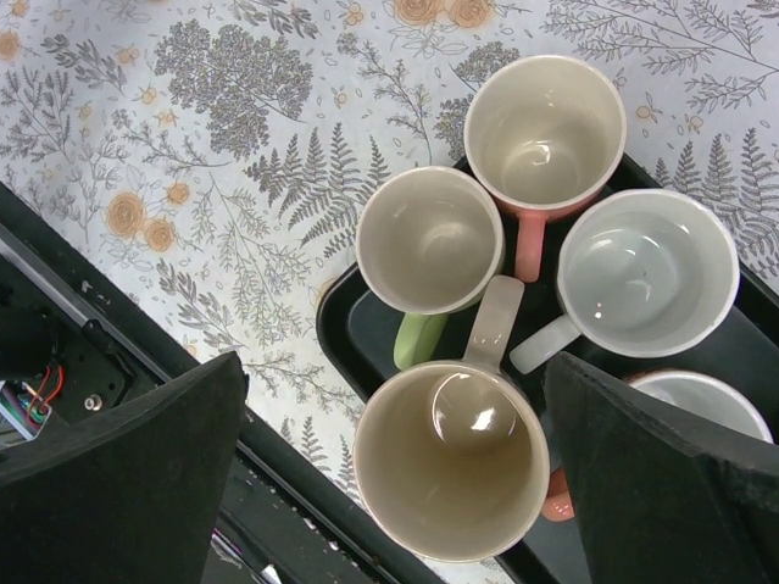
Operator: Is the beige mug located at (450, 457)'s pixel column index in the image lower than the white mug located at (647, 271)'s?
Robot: yes
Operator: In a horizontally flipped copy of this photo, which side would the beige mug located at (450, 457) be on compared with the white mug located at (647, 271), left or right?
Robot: right
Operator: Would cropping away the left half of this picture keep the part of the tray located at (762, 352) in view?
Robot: yes
